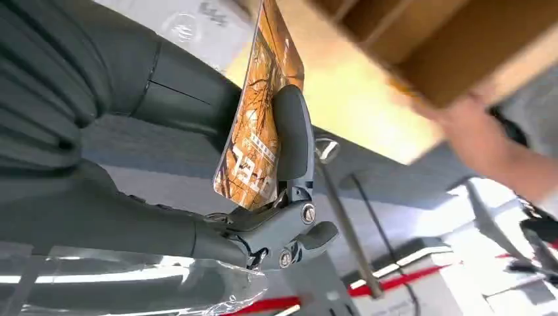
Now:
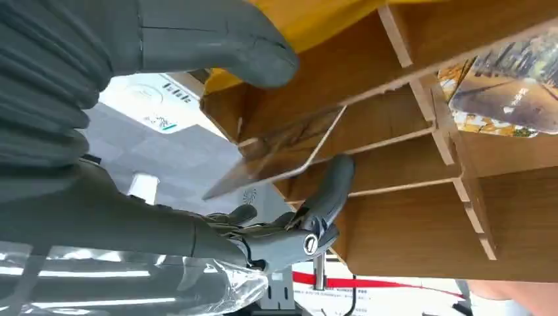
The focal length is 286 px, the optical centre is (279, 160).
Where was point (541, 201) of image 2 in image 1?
out of view
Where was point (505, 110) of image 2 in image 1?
out of view
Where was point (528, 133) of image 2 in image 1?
out of view
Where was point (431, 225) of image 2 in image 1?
[494, 20]
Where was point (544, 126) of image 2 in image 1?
out of view
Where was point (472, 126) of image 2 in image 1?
out of view
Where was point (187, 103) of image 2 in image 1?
[223, 27]
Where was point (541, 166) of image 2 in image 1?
out of view
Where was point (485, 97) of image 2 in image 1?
out of view
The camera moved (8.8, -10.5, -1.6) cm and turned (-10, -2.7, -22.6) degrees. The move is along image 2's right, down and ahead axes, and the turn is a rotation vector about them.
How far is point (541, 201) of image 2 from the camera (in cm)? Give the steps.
In image 1: out of view, so can't triangulate
Estimated depth: about 15.5 cm
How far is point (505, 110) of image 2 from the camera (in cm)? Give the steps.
In image 1: out of view, so can't triangulate
Estimated depth: about 13.9 cm
